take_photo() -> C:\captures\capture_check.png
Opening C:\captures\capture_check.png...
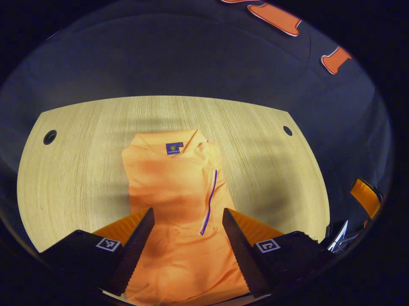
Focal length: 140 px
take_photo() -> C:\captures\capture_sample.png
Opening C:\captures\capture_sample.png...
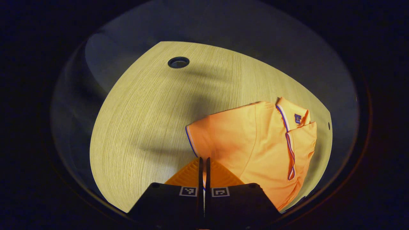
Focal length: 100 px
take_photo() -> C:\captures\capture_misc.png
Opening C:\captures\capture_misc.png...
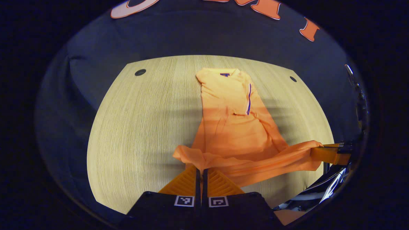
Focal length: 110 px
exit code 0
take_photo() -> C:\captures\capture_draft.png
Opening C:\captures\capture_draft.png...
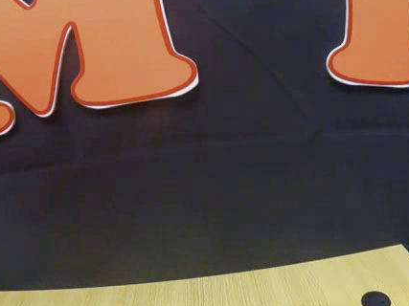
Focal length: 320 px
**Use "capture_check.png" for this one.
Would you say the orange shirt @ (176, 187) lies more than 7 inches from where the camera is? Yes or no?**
Yes

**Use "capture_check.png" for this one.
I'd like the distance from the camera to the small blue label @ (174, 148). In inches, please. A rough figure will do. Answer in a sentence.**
The range from the camera to the small blue label @ (174, 148) is 12 inches.

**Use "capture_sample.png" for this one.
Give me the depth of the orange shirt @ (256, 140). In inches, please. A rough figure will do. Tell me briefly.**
The depth of the orange shirt @ (256, 140) is 7 inches.

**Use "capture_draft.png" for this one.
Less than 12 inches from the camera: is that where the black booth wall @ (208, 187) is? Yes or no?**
No

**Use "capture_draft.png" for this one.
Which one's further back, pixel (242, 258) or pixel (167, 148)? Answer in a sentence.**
Of the pair pixel (242, 258) and pixel (167, 148), the one farther out is pixel (242, 258).

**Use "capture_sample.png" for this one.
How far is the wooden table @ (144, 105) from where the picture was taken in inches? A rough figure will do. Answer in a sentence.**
In camera coordinates, the wooden table @ (144, 105) has a depth of 7 inches.

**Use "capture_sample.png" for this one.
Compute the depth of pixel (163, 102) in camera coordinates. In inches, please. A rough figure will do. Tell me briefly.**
The range from the camera to pixel (163, 102) is 8 inches.

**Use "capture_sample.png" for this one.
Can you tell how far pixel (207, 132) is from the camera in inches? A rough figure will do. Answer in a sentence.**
From the look of it, pixel (207, 132) is 7 inches from the camera.

